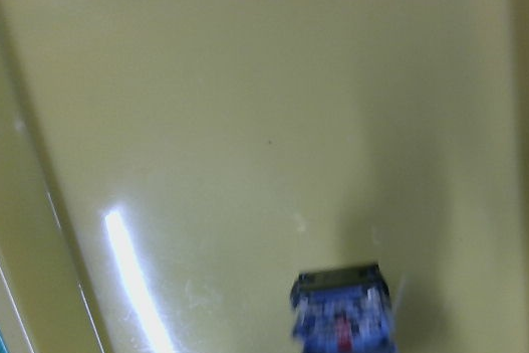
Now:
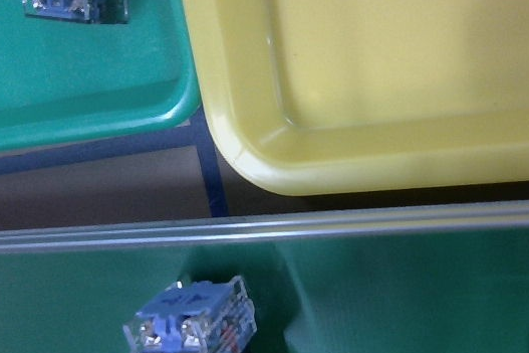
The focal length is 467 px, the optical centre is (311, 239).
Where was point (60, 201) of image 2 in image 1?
out of view
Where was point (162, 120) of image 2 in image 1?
out of view
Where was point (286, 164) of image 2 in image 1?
out of view
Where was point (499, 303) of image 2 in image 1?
out of view
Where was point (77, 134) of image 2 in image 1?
out of view
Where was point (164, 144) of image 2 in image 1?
out of view
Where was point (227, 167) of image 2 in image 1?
out of view
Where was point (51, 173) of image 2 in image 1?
out of view
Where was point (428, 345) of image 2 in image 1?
out of view
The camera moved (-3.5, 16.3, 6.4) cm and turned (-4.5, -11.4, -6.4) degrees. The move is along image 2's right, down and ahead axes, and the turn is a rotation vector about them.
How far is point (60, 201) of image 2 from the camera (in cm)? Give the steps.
Match in image 1: out of view, so can't triangulate
Estimated depth: about 27.1 cm
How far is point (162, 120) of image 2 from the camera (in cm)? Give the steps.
Match in image 1: out of view, so can't triangulate
Estimated depth: about 20.5 cm
